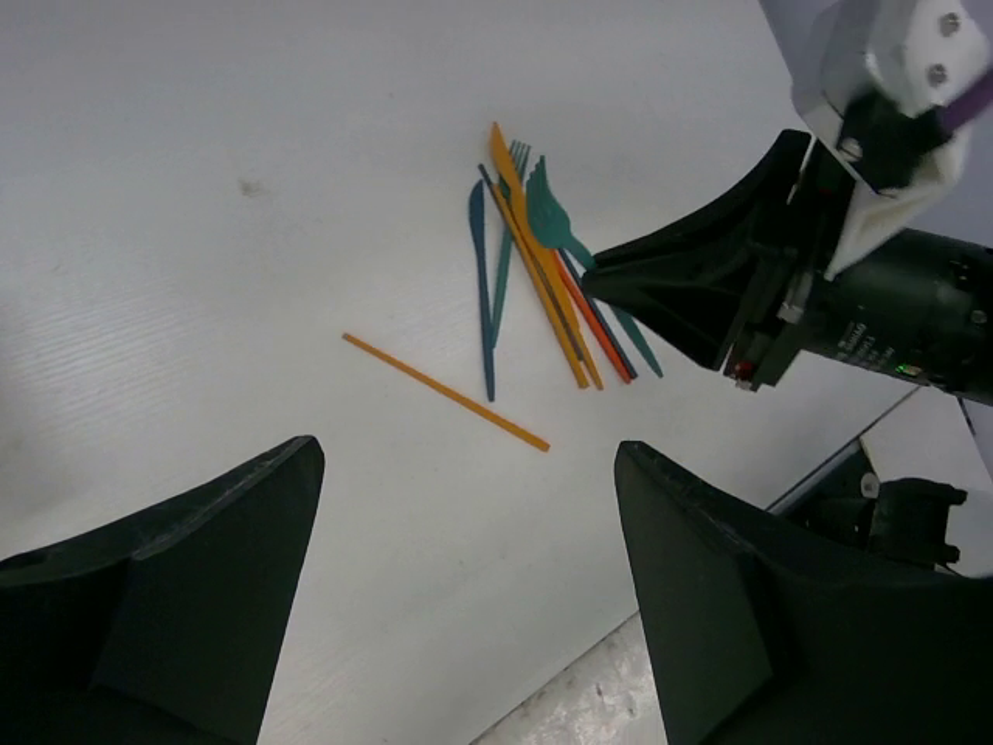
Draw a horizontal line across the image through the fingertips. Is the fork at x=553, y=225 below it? No.
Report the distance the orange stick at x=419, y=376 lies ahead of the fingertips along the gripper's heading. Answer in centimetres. Roughly 21.7cm.
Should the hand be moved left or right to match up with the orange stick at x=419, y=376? Left.
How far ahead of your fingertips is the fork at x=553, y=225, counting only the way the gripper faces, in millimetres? Roughly 360mm.
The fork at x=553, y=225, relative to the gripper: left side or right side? Right.
